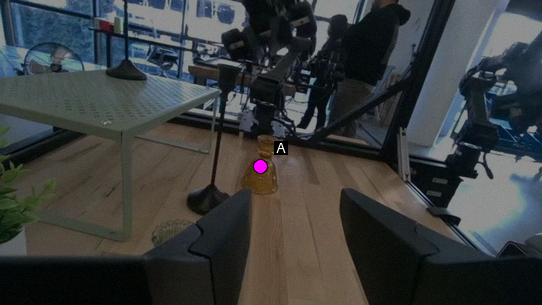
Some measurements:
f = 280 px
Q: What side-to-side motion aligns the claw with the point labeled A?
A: Left by 35 mm.
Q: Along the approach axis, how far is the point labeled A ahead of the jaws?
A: Around 382 mm.
